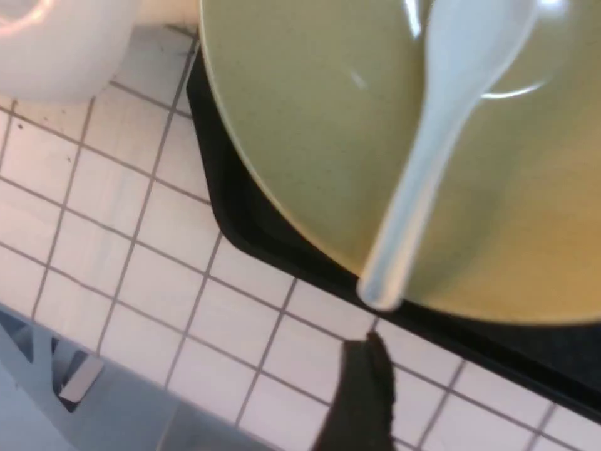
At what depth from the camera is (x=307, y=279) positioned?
286mm

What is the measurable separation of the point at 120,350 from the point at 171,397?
39 millimetres

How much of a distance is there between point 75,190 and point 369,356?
9.46 inches

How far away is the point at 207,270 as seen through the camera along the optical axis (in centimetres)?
29.8

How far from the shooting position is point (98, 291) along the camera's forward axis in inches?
12.28

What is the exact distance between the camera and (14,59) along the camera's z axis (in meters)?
0.172

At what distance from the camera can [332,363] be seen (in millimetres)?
296

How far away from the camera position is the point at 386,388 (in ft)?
0.317

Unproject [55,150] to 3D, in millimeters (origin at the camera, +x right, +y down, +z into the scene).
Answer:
(-131, -40, 300)

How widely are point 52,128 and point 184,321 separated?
12.4cm

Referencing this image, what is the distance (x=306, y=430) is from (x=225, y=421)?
46 millimetres

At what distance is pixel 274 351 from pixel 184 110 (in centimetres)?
13.3

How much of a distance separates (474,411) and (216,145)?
185mm

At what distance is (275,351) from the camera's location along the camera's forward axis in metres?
0.300

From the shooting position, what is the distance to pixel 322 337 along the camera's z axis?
0.294 meters

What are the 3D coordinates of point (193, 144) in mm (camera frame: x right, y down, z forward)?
(-54, -41, 285)

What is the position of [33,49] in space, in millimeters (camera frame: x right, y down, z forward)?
(-81, -53, 170)

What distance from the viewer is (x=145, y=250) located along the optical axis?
30.2 cm
